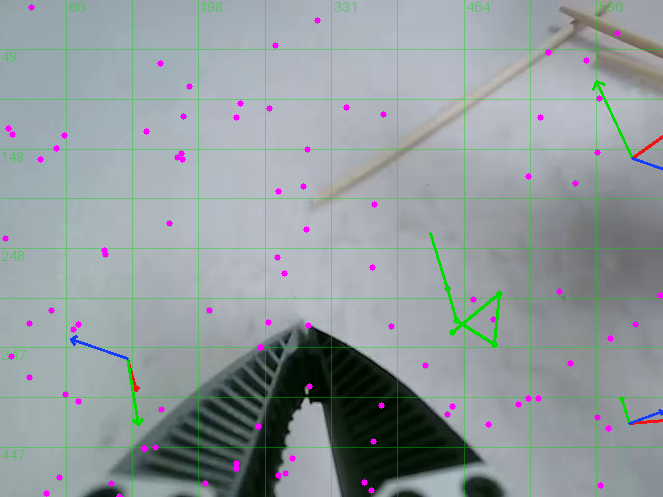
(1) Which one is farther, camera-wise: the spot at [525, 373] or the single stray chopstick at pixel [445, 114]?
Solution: The single stray chopstick at pixel [445, 114]
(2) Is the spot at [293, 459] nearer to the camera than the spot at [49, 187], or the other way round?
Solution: The spot at [293, 459]
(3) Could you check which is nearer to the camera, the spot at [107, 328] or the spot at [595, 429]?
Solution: The spot at [595, 429]
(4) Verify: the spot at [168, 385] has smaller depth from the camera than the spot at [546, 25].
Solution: Yes
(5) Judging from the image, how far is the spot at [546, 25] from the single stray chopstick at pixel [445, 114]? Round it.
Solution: Around 8 cm
